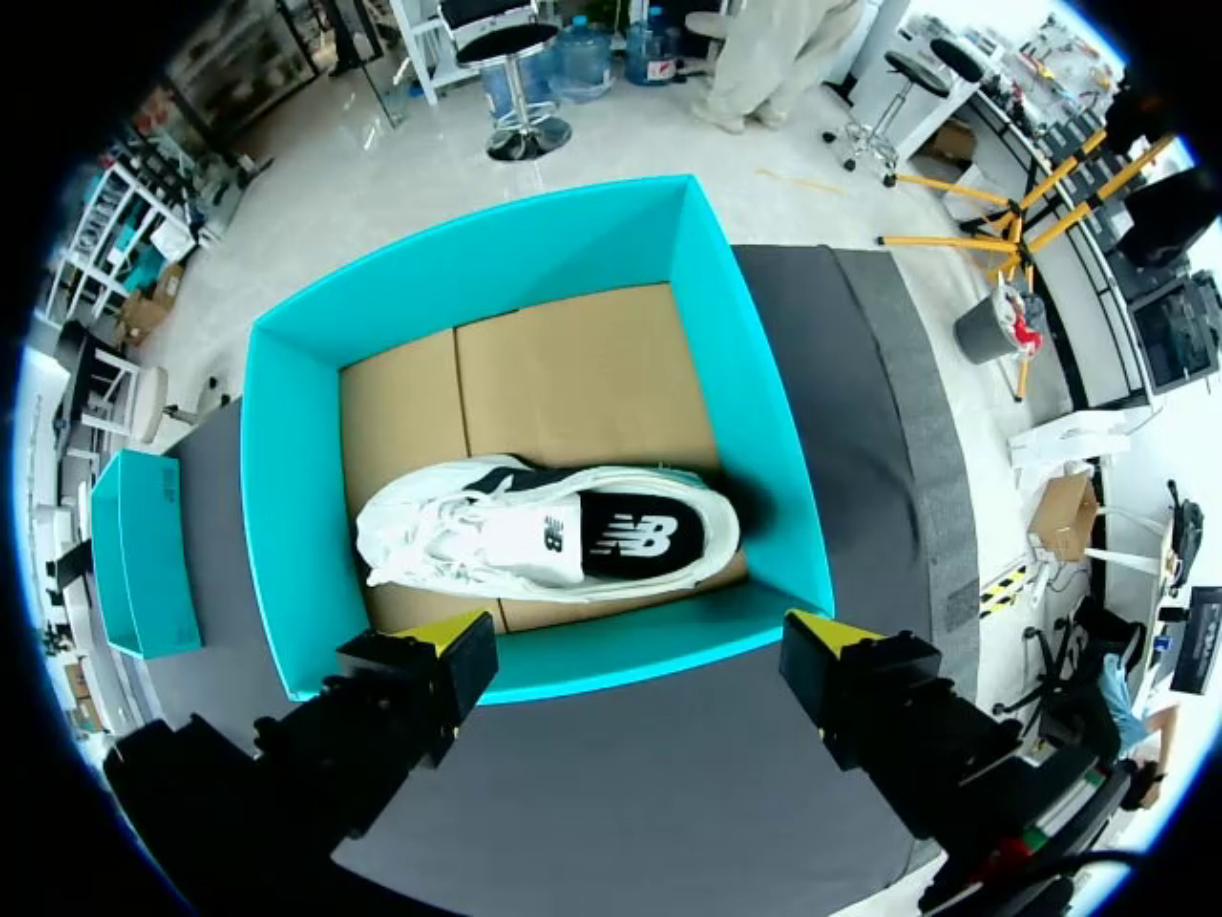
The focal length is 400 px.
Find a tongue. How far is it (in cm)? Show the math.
Location: (531, 543)
Edges: (530, 507), (533, 579)
Apparent size = √((533 - 530)² + (579 - 507)²) = 72 px
True size ≈ 4.4 cm
Distance from the camera = focal length · true size / apparent size = 400 · 4.4 / 72 = 24.4 cm
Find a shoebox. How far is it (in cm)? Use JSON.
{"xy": [575, 325], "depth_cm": 34.2}
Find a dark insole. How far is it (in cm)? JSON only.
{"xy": [638, 535], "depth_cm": 27.9}
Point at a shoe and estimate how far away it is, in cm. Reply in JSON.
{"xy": [493, 526], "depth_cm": 23.2}
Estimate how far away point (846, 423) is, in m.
0.35
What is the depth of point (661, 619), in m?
0.27
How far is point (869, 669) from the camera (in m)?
0.06
